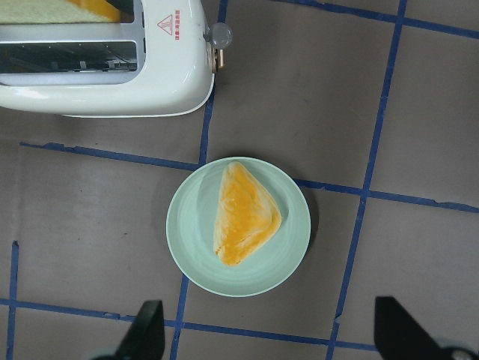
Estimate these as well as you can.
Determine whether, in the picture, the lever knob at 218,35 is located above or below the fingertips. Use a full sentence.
In the picture, the lever knob at 218,35 is above the fingertips.
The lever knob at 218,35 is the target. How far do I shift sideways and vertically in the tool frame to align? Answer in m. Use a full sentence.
To line the gripper up with the lever knob at 218,35 in its own frame, it should move 0.034 metres left and 0.180 metres up.
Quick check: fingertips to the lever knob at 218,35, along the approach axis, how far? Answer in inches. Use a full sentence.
The approach depth from the fingertips to the lever knob at 218,35 is about 7.4 inches.
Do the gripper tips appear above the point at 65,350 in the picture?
Yes.
